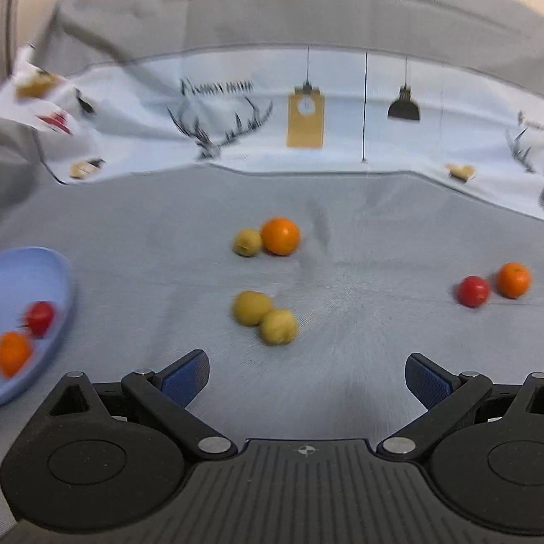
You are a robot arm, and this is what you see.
Quick check: the orange near (281, 237) wider than 2 in? Answer: no
How far does the camera sit from the orange near (281, 237) (inches)? Answer: Judging by eye, the orange near (281, 237) is 10.9 in from the camera.
